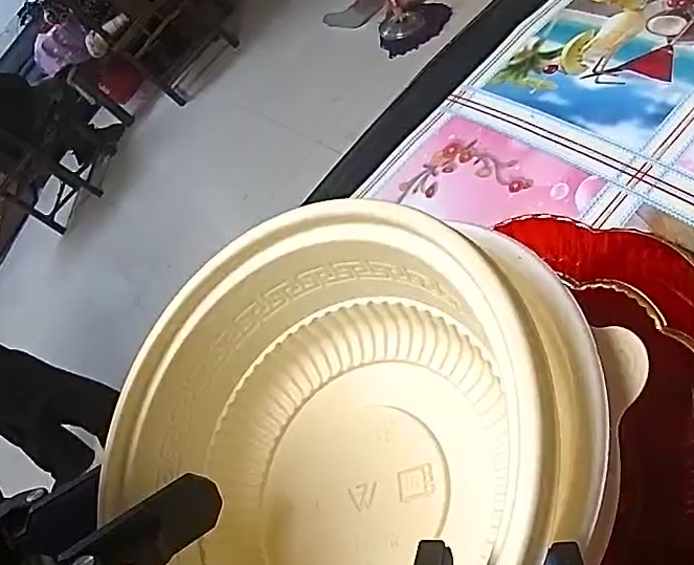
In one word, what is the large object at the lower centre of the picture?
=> Bowl
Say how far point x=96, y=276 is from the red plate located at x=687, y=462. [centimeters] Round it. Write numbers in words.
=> two hundred seventy-one centimetres
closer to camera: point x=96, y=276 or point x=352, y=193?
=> point x=352, y=193
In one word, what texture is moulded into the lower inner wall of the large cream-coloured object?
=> Ribbed
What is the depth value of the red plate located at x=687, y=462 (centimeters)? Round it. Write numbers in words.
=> seventeen centimetres
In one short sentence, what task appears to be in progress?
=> The gripper appears to be handling cream-coloured bowls beside a table.
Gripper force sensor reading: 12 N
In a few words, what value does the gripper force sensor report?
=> 12 N
